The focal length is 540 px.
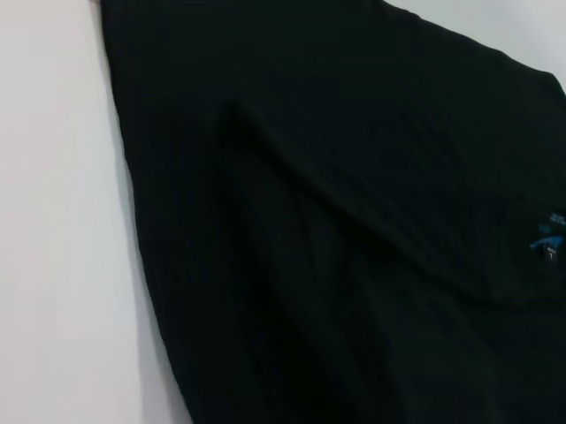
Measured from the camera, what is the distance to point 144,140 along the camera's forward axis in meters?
0.242

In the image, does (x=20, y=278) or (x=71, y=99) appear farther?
(x=71, y=99)

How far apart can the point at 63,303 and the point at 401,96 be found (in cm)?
28.8

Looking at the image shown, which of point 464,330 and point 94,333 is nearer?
point 94,333

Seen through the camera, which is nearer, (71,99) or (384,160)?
(71,99)

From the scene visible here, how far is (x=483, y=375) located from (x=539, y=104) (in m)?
0.356

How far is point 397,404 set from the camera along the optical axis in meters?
0.225

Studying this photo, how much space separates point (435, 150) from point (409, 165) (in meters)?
0.035

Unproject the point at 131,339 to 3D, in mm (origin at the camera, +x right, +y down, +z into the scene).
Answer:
(-51, 44, 190)

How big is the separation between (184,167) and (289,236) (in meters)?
0.057

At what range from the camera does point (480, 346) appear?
27.7cm

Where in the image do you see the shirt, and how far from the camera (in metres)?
(354, 222), 0.280 metres

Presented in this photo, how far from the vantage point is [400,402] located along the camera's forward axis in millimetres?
225

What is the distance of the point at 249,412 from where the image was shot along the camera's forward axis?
195mm

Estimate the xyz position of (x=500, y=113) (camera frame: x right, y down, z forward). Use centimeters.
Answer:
(19.1, -8.7, 46.5)

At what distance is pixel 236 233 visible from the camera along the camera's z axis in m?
0.236

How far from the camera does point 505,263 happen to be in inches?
13.40

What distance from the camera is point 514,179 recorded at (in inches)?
16.03
